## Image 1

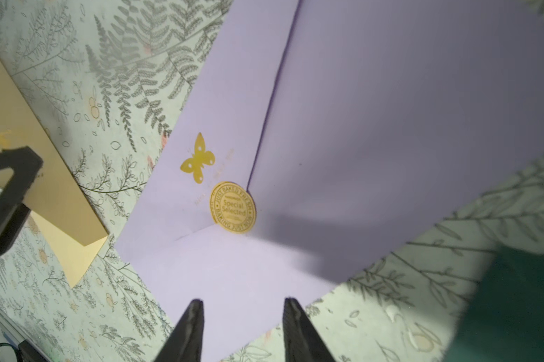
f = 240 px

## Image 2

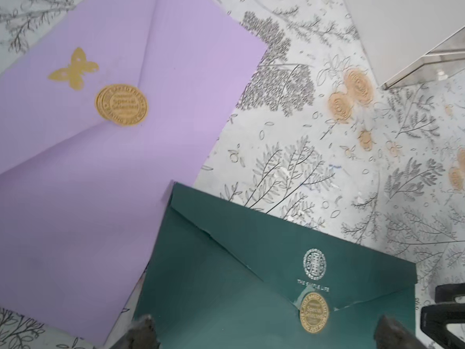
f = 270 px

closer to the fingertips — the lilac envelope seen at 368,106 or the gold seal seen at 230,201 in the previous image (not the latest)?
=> gold seal
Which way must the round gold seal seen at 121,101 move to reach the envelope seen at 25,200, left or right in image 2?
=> left
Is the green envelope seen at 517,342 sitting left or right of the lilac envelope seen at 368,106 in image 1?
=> right
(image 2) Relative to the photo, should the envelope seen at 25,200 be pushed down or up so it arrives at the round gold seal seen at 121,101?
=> up
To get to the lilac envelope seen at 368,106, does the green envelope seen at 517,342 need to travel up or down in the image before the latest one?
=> up
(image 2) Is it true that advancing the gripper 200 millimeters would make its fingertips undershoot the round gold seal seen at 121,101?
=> No
